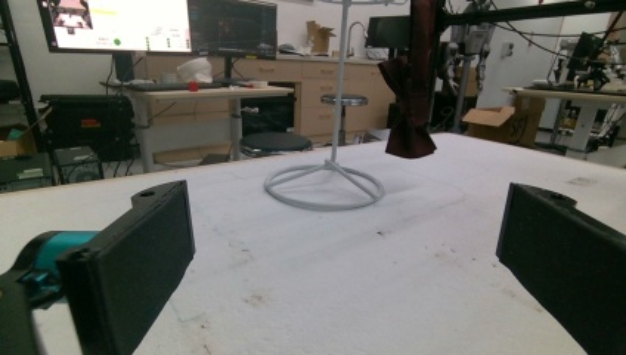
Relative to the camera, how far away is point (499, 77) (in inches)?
132.94

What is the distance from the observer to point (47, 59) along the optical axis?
204.4cm

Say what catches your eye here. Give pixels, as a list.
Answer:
- bow tie (409, 89)

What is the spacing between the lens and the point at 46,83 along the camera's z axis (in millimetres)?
2059

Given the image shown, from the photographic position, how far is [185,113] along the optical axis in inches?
70.97

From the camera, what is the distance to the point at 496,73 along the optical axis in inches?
132.84

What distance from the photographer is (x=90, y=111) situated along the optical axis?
1.882 m

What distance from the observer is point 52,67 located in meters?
2.059

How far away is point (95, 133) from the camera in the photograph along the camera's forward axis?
6.317ft
